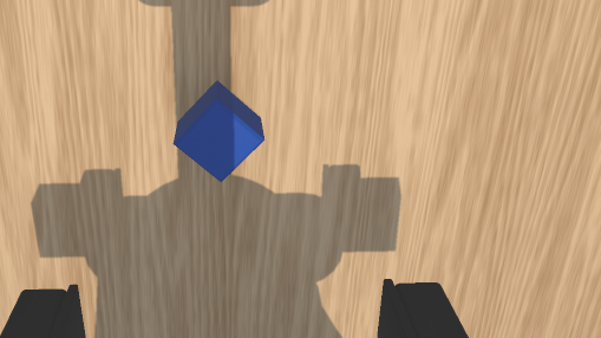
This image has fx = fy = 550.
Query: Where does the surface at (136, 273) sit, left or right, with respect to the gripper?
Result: left
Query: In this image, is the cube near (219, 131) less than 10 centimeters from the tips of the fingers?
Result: Yes
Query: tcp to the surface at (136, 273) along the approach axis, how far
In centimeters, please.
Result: 7.3
